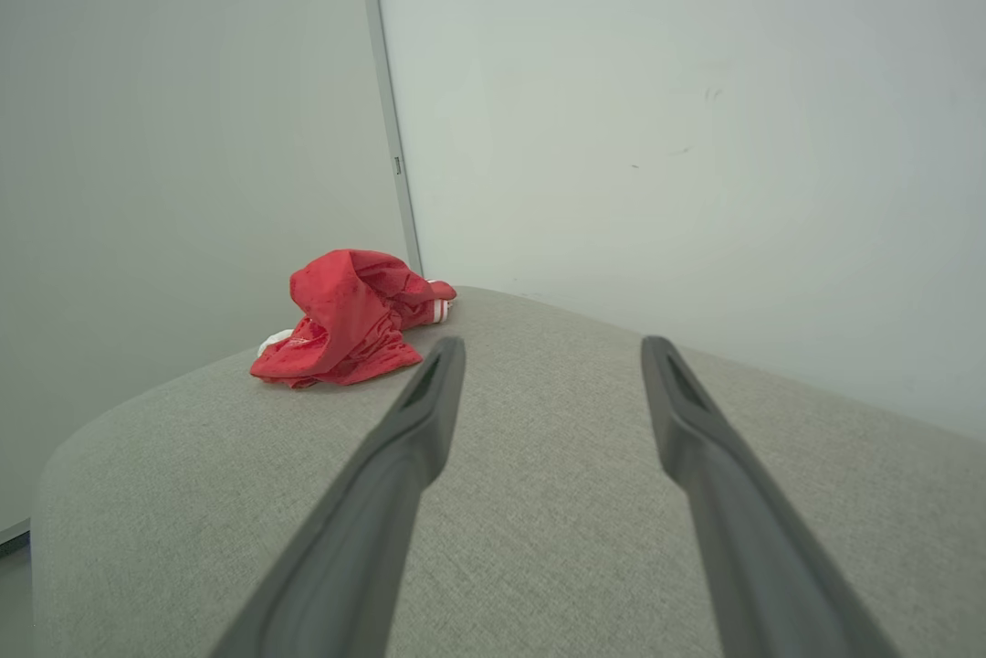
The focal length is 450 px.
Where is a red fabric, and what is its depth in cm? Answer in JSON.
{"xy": [362, 298], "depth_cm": 38.9}
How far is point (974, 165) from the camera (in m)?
0.403
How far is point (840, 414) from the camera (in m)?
0.359
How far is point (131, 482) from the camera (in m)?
0.314
